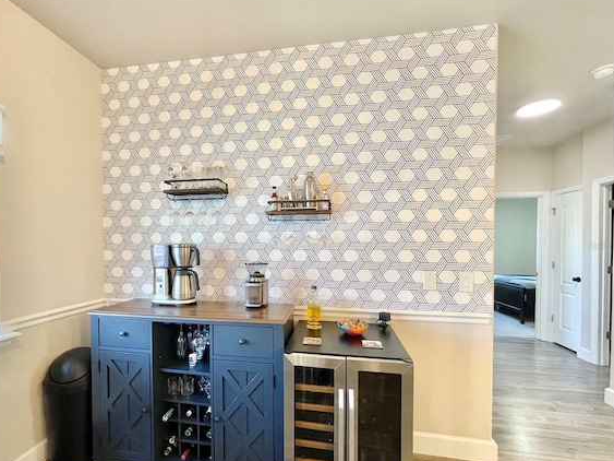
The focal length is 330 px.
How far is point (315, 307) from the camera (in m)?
2.195
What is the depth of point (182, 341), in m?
2.203
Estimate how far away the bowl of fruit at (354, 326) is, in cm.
201.3
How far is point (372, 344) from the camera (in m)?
1.833
